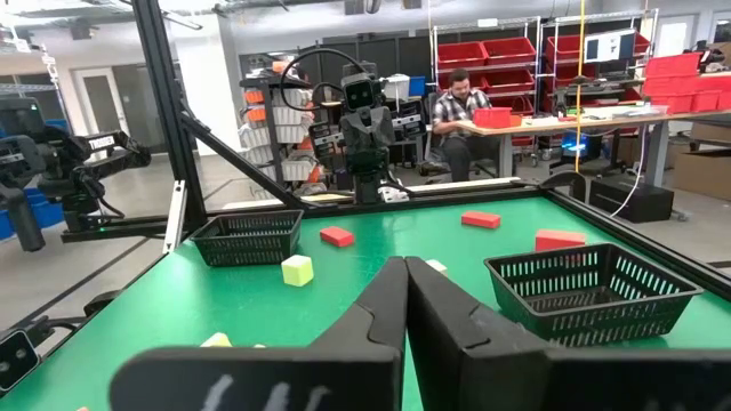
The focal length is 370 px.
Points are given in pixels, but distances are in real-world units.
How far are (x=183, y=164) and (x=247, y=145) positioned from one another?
216.4cm

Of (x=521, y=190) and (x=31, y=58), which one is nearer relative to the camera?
(x=521, y=190)

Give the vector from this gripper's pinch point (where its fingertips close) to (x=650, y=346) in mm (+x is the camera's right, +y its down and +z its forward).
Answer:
(238, 103, 213)

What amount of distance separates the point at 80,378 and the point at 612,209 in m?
3.22

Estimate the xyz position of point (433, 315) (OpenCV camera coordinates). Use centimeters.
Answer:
(1.3, 2.1, 7.4)

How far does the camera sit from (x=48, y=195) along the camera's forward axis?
2.287 feet

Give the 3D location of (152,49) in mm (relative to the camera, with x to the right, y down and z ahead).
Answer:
(-376, -276, 642)

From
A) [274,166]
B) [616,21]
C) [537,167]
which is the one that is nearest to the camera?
[274,166]

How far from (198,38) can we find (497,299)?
4.92 m

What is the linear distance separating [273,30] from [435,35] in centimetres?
187.4

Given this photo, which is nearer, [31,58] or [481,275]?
[481,275]

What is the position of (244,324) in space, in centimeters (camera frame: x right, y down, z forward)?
(-13.5, 12.9, 40.8)

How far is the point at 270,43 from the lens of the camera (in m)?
4.32

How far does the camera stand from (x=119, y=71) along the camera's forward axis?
399.3cm

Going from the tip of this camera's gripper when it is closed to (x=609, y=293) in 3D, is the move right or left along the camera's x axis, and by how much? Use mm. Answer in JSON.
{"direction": "right", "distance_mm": 249}

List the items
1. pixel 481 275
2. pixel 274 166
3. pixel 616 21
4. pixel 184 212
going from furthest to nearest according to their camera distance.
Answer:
1. pixel 616 21
2. pixel 274 166
3. pixel 184 212
4. pixel 481 275

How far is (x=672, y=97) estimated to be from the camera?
236.3cm

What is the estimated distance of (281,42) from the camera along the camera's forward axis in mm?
4310

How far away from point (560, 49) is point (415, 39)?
1.44m

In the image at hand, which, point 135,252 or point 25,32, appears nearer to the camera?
point 135,252

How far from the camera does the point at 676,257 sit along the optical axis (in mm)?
435

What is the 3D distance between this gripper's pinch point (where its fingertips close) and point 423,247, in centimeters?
46.8

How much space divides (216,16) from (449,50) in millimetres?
2692

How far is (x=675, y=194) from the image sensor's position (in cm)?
303.2

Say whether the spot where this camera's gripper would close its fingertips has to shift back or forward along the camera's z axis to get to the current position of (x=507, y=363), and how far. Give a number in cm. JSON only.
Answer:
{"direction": "back", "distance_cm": 6.5}

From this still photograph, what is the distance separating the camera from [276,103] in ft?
8.74

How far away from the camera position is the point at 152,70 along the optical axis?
2.133 ft
